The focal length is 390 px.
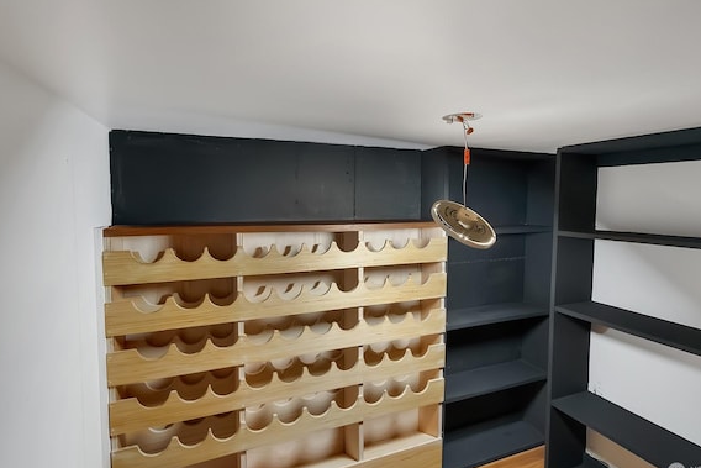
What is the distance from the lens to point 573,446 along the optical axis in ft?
6.68

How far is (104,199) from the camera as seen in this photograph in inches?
58.1

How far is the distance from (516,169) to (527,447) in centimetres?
161

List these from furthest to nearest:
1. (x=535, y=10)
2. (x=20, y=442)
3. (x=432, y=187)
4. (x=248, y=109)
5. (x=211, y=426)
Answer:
(x=432, y=187)
(x=211, y=426)
(x=248, y=109)
(x=20, y=442)
(x=535, y=10)

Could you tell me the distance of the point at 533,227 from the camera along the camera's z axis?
2.24 metres

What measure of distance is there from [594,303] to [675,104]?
128 cm

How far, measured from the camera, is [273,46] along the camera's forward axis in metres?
0.67

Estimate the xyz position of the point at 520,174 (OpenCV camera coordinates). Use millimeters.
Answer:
(1035, -361, 2354)

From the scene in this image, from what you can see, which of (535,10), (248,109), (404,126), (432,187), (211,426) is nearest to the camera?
(535,10)

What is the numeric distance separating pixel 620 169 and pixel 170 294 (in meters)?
2.13

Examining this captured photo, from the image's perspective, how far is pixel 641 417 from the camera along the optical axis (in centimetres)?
179

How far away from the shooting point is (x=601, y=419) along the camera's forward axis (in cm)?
179

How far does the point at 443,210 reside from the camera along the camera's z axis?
1.26 metres

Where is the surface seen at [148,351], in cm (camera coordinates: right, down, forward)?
(-81, 47, 161)

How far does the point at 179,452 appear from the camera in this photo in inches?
60.7

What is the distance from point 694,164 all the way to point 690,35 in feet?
4.31

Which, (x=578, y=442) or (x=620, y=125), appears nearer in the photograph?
(x=620, y=125)

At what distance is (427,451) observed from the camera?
1930 millimetres

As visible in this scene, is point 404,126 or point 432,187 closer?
point 404,126

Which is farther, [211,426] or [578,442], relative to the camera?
[578,442]

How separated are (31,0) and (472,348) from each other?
2.34m

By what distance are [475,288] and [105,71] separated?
2.03 meters

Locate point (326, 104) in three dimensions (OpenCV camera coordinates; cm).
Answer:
(-7, -36, 110)
